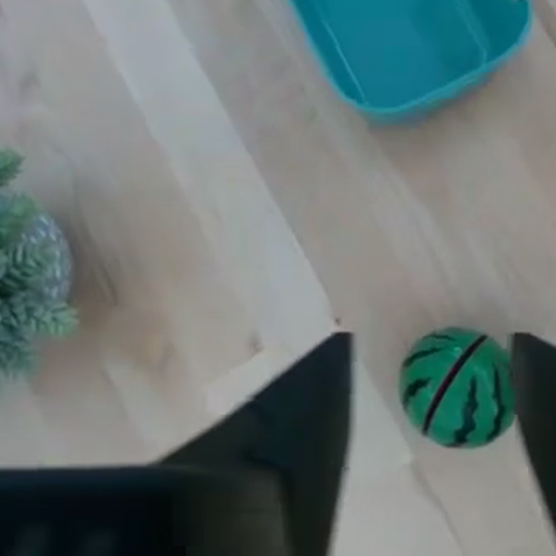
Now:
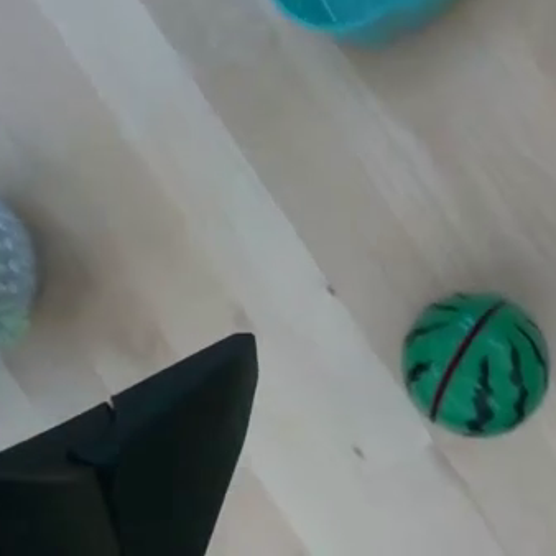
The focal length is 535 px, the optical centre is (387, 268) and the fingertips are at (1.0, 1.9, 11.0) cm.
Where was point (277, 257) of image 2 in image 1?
[293, 289]
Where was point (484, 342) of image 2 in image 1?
[471, 367]
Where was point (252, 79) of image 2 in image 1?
[291, 143]
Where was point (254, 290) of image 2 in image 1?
[269, 316]
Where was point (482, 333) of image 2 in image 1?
[471, 358]
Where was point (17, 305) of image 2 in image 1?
[65, 305]
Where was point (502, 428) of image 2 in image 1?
[481, 439]
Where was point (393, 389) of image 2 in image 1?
[383, 408]
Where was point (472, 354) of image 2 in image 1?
[462, 375]
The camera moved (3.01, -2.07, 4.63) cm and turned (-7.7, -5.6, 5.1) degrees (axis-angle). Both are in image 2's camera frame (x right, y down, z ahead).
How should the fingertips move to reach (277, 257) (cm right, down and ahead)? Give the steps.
In image 1: (293, 289)
Lens distortion: small
With the camera's turn undone = (293, 289) rotated by (7.7, 5.6, -5.1) degrees = (345, 223)
Disparity in x = 345 - 277 = 68 px
Pixels from centre = 345 - 387 = -42 px
Depth = (focal length * move right - pixels from centre * move ahead) / disparity = (535 * 3.01 - (-42) * 4.63) / 68 = (1610.35 - (-194.46)) / 68 = 1804.81 / 68 = 26.5 cm
Right of the camera = (x - centre x) * depth / focal length = (277 - 387) * 26.5 / 535 = -5.4 cm
Down from the camera = (y - centre y) * depth / focal length = (257 - 268) * 26.5 / 535 = -0.5 cm
Offset = (right, down, depth) - fingertips = (-5.4, -0.5, 26.5) - (1.0, 1.9, 11.0) = (-6.4, -2.4, 15.5) cm
Between the fingers? no
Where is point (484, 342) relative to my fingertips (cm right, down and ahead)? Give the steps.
In image 1: (471, 367)
Lens distortion: small
With the camera's turn undone = (471, 367) rotated by (7.7, 5.6, -5.1) degrees = (529, 285)
Disparity in y = 285 - 342 = -57 px
Pixels from centre = 285 - 268 = 17 px
Depth = (focal length * move down - pixels from centre * move ahead) / disparity = (535 * (-2.07) - 17 * 4.63) / (-57) = (-1107.45 - 78.71) / (-57) = -1186.16 / (-57) = 20.8 cm
Right of the camera = (x - centre x) * depth / focal length = (484 - 387) * 20.8 / 535 = 3.8 cm
Down from the camera = (y - centre y) * depth / focal length = (342 - 268) * 20.8 / 535 = 2.9 cm
Offset = (right, down, depth) - fingertips = (3.8, 2.9, 20.8) - (1.0, 1.9, 11.0) = (2.8, 1.0, 9.8) cm
Between the fingers? no
